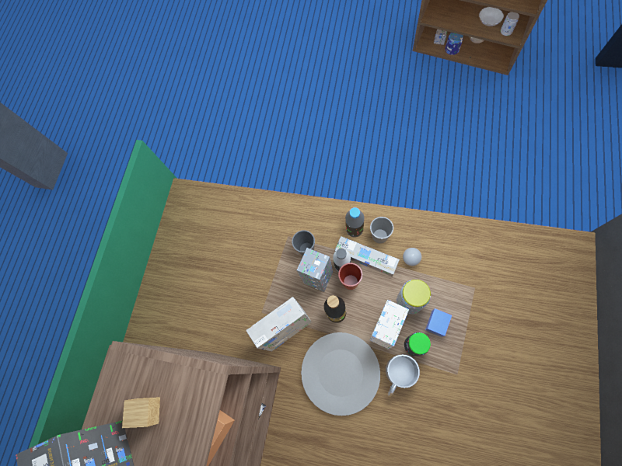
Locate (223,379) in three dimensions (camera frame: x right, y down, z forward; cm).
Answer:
(-15.1, 25.4, 70.7)

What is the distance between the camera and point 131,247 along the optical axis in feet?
4.182

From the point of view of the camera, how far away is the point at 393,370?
1.193 metres

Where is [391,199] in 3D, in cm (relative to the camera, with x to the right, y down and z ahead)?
(46.5, -19.1, 236.5)

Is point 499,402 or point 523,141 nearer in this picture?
point 499,402

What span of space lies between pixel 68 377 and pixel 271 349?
0.542m

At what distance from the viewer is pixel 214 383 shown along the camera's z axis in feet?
2.319

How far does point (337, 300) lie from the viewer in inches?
41.22

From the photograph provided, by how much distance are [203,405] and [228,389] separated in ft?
0.589

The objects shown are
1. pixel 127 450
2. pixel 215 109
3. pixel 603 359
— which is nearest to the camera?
pixel 127 450

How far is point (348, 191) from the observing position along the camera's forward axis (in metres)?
2.408

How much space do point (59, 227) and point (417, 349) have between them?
2.348 m

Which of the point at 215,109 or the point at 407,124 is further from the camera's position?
the point at 215,109

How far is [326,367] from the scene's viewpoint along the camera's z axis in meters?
1.214

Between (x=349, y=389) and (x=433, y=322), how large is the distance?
31.2cm

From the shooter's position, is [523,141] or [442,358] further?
[523,141]

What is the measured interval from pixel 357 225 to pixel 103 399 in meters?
0.789

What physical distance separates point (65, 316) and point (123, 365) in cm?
194.1

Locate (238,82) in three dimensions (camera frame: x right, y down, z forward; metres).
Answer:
(-0.486, -1.006, 2.735)

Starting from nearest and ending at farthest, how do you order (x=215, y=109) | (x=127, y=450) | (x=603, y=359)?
(x=127, y=450)
(x=603, y=359)
(x=215, y=109)

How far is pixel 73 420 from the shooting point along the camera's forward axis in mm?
1122

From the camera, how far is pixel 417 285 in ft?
3.690

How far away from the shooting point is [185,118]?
268.6cm
